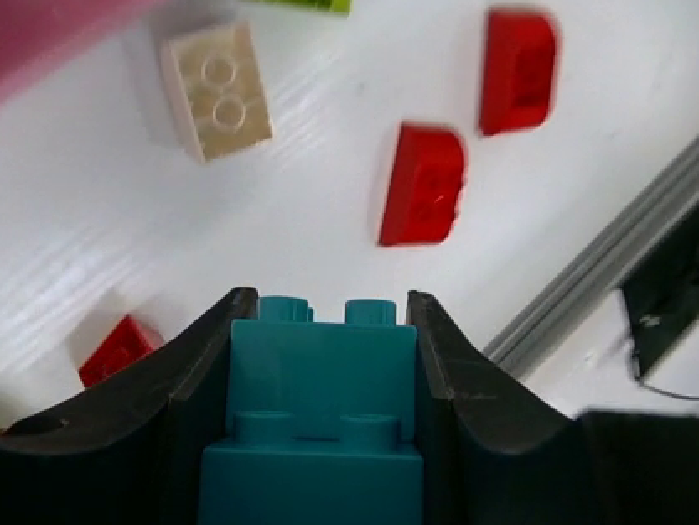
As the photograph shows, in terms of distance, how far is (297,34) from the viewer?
268 mm

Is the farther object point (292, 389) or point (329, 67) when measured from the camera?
point (329, 67)

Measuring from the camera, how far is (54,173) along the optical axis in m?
0.238

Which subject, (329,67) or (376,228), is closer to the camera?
(329,67)

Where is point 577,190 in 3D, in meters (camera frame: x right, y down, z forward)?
(0.142, -0.045, 0.409)

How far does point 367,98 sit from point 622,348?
30.9 centimetres

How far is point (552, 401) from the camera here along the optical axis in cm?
46.9

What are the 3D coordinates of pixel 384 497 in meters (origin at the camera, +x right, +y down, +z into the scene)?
(0.005, 0.033, 0.094)

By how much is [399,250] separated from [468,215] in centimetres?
4.8

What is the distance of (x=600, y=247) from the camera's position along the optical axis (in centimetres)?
44.3

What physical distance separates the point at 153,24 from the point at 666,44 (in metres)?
0.322

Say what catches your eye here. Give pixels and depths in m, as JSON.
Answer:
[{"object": "cyan lego", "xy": [309, 462], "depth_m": 0.095}, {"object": "cream lego", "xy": [217, 89], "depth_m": 0.238}]

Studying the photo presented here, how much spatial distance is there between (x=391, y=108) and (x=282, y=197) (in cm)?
6.7

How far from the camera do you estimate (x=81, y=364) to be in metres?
0.272

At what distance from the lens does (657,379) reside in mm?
551

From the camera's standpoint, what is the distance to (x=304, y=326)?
11.3 cm

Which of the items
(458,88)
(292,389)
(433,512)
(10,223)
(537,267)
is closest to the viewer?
(433,512)

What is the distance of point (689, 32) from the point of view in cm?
41.2
